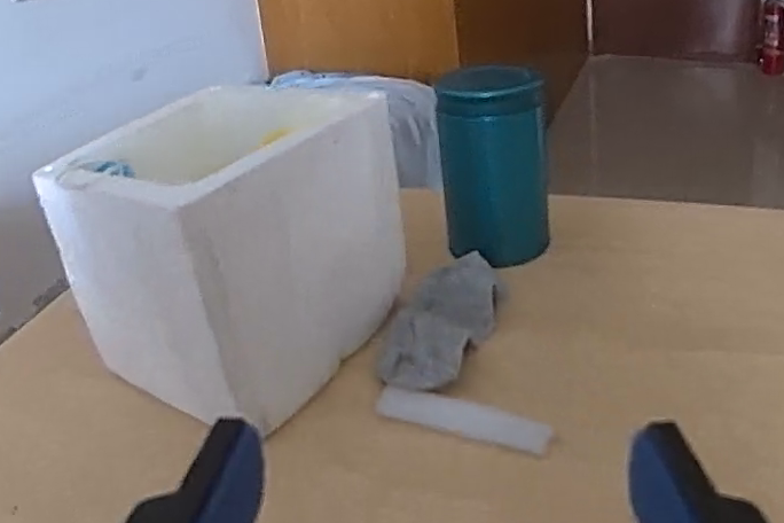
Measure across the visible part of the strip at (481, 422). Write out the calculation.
Real size: about 10.7 cm
Edges: (379, 396), (551, 441)
Size in pixels = sqrt((551 - 379)^2 + (441 - 396)^2) = 178 px
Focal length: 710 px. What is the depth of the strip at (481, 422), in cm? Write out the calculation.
Distance from the camera = focal length * real size / size in pixels = 710 * 10.7 / 178 = 42.7 cm
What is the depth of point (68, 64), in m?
1.273
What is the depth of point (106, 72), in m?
1.382
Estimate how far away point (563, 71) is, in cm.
327.1
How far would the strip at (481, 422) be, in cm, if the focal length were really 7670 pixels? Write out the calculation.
Distance from the camera = focal length * real size / size in pixels = 7670 * 10.7 / 178 = 461.1 cm
